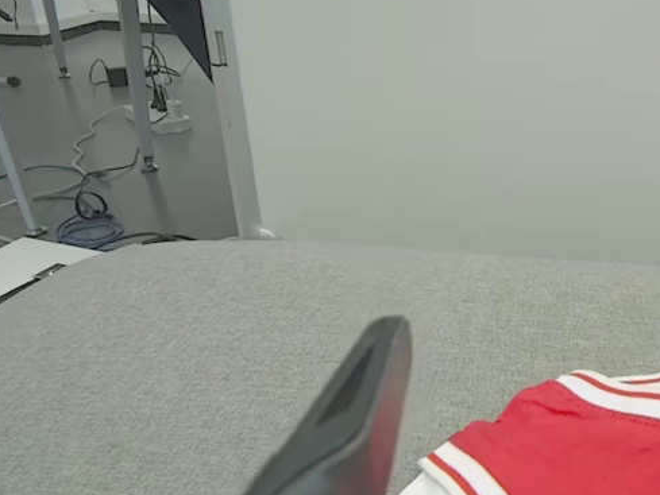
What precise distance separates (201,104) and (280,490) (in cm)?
219.3

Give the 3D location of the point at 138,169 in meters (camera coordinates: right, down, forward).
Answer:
(-0.443, -0.186, 1.777)

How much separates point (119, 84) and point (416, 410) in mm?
2376

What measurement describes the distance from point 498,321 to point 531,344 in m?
0.03

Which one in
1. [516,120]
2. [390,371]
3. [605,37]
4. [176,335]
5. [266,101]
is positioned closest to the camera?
[390,371]

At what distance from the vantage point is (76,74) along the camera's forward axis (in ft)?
8.58

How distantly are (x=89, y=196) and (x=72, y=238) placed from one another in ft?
0.74

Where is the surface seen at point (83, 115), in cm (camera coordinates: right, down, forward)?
(-69.3, -38.2, 219.1)

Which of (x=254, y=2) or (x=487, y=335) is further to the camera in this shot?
(x=254, y=2)

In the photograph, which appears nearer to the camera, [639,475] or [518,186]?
[639,475]

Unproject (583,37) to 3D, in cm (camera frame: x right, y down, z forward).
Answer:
(23.0, -19.7, 58.3)

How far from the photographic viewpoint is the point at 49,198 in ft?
5.23

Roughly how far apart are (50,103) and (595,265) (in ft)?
7.19

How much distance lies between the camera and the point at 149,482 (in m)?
0.29

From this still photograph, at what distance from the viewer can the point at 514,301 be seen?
0.39m

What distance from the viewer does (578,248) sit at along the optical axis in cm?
67.6

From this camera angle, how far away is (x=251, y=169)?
2.550 ft

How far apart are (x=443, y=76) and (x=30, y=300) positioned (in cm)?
39.6

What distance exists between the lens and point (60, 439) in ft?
1.08

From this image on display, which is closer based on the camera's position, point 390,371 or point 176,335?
point 390,371

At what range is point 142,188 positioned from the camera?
1.66 m

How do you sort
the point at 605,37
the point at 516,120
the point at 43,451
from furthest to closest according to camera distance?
the point at 516,120
the point at 605,37
the point at 43,451

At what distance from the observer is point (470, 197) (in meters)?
0.70
